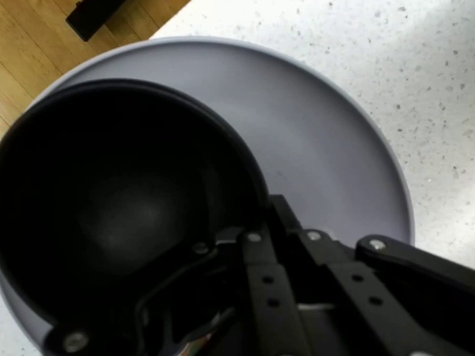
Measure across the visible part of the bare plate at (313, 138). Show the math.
Actual span ≈ 18.7 cm
Edge pixels: (106, 53), (408, 194)
Span in pixels = √((408 − 106)² + (194 − 53)²) = 333 px
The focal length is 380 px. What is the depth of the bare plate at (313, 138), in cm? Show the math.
Depth = focal length × actual span / span in pixels = 380 × 18.7 / 333 = 21.3 cm
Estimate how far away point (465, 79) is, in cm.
21.2
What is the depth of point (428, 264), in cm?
11.1
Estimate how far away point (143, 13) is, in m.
1.03
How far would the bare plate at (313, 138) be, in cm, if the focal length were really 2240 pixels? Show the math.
Depth = focal length × actual span / span in pixels = 2240 × 18.7 / 333 = 125.8 cm
